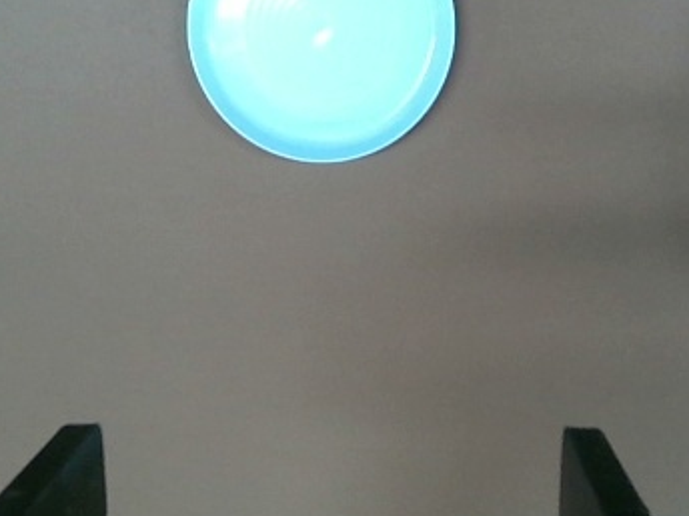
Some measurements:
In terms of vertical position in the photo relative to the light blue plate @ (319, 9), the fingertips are further down.
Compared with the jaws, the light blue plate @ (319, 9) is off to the left.
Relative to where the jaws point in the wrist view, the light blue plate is 14.7 cm up.
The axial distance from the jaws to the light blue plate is 39.7 cm.
